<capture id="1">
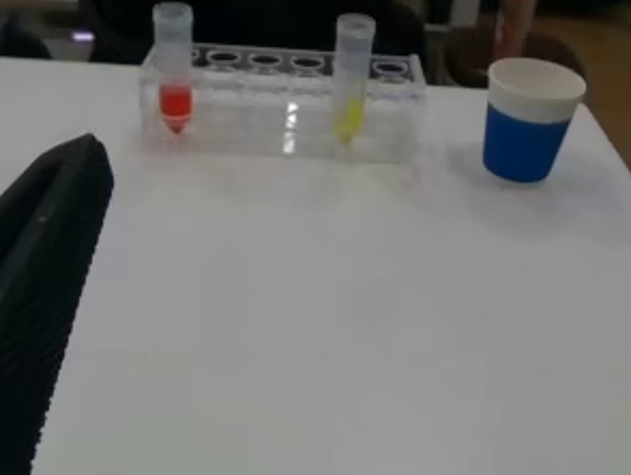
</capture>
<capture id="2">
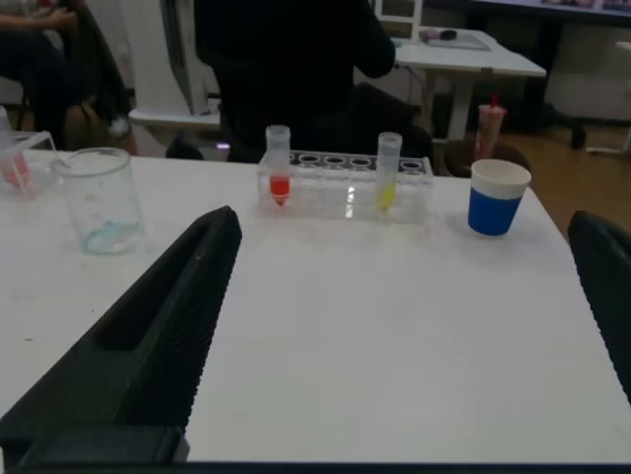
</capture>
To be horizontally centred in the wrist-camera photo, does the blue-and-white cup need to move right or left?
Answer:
left
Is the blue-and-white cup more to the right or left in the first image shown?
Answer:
right
